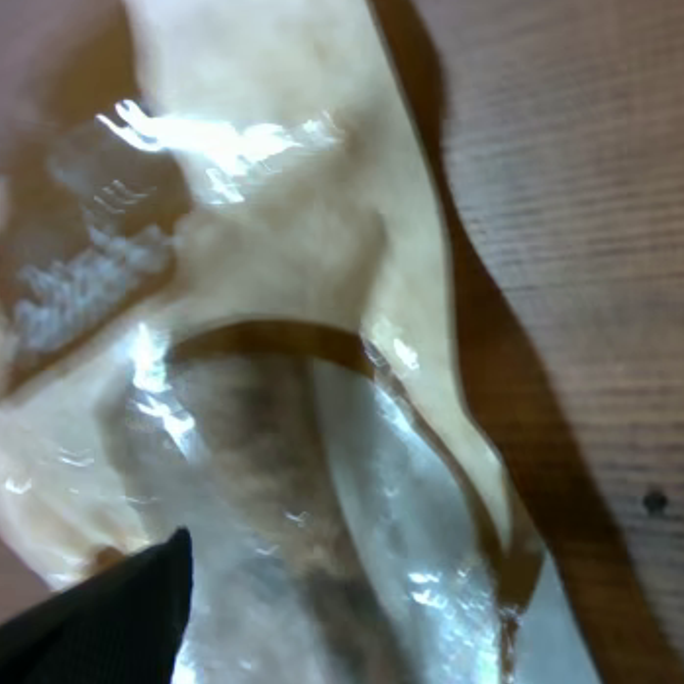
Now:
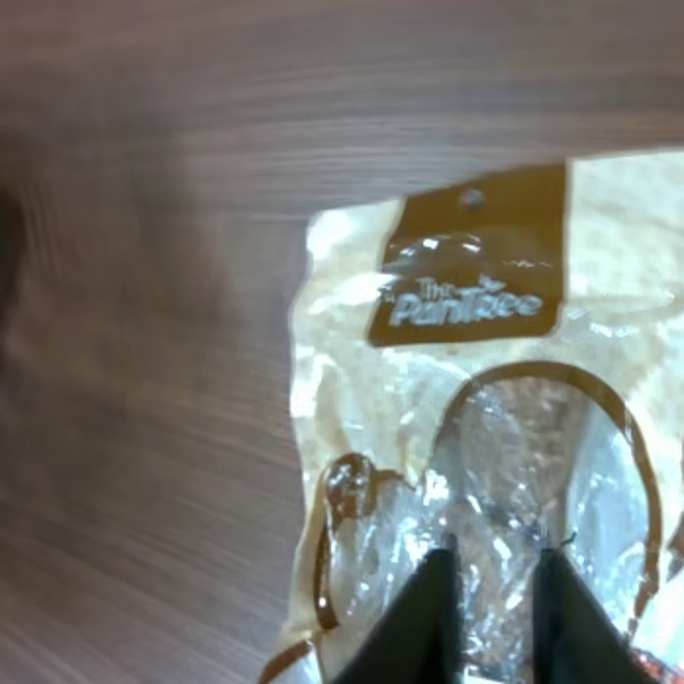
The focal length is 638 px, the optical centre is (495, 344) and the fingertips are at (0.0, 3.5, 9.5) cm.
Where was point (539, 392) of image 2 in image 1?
[204, 390]
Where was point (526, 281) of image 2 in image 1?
[138, 205]
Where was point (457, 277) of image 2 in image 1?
[64, 244]
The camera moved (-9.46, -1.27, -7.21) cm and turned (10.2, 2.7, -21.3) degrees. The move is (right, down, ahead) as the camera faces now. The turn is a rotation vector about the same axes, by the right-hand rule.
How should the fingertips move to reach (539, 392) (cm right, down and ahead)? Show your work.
Match in image 1: (204, 390)
Lens distortion: small
Without the rotation = (204, 390) rotated by (-10.2, -2.7, 21.3) degrees = (145, 386)
Disparity in x = 145 - 539 = -394 px
Pixels from centre = 145 - 495 = -350 px
Depth = (focal length * move right - pixels from centre * move ahead) / disparity = (638 * (-9.46) - (-350) * (-7.21)) / (-394) = (-6035.48 - 2523.5) / (-394) = -8558.98 / (-394) = 21.7 cm
Right of the camera = (x - centre x) * depth / focal length = (539 - 495) * 21.7 / 638 = 1.5 cm
Down from the camera = (y - centre y) * depth / focal length = (392 - 344) * 21.7 / 638 = 1.6 cm
From the fingertips = (right, down, depth) - fingertips = (1.5, 1.6, 21.7) - (0.0, 3.5, 9.5) = (1.5, -1.9, 12.2) cm
If I closed now, would that point be between the fingertips? no
